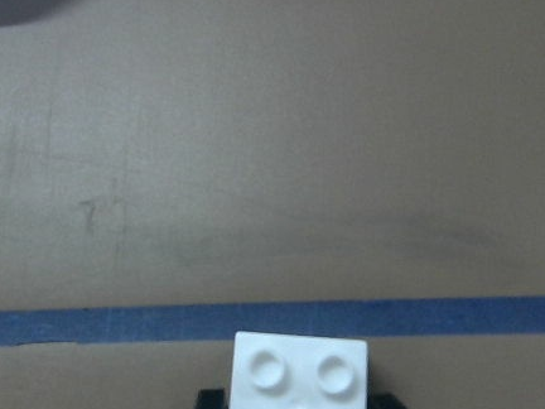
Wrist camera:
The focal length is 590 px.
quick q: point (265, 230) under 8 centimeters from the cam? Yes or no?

no

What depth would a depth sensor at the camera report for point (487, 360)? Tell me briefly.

Close to 15.6 centimeters.

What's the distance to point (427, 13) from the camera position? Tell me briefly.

That's 19.0 centimeters.

